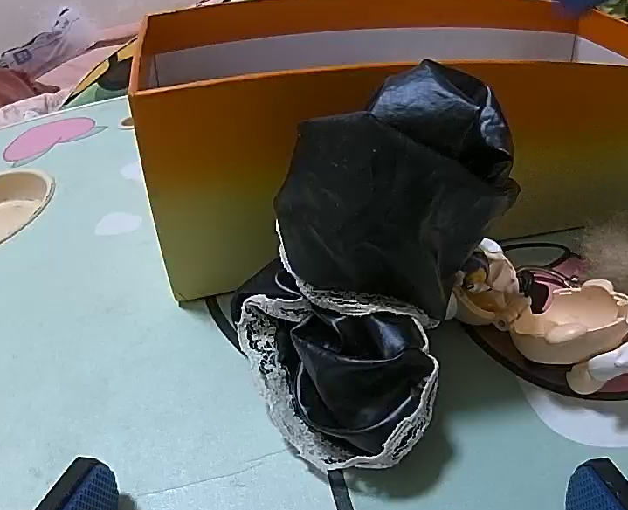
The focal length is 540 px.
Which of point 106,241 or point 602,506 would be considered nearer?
point 602,506

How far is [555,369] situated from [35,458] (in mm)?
146

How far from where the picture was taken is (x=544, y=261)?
178mm

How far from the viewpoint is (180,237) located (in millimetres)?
149

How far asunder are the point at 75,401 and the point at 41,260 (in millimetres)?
78

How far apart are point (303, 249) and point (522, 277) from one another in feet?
0.212

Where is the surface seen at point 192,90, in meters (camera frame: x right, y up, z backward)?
(-0.029, 0.040, -0.123)

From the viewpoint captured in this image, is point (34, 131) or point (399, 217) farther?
point (34, 131)

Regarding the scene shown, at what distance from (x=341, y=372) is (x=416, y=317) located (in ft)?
0.068

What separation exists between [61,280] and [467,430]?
0.477 ft

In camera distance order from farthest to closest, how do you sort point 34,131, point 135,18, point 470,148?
point 135,18
point 34,131
point 470,148

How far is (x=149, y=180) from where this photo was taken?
13.6cm

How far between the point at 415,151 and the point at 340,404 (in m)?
0.056

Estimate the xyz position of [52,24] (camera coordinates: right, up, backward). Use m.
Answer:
(-0.703, 0.636, -1.241)

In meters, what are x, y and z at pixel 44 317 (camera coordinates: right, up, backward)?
(-0.092, -0.019, -0.166)

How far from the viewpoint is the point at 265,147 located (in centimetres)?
13.7

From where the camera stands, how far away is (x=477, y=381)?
13.9 cm

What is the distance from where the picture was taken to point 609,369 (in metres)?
0.119

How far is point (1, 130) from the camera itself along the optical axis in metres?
0.310

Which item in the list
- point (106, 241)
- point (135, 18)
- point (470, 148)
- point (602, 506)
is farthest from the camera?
point (135, 18)

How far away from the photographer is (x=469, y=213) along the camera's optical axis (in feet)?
0.375

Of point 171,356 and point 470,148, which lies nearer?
point 470,148

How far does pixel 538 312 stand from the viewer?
0.131m
